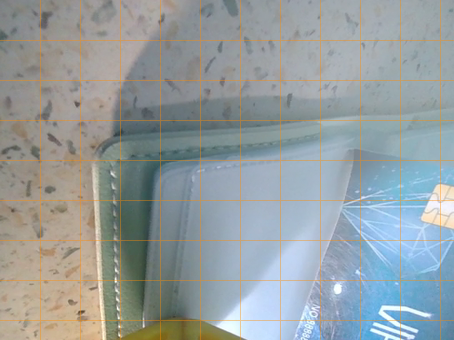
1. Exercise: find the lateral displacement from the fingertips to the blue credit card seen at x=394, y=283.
6.3cm to the right
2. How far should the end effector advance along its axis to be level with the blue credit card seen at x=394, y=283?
1.4cm
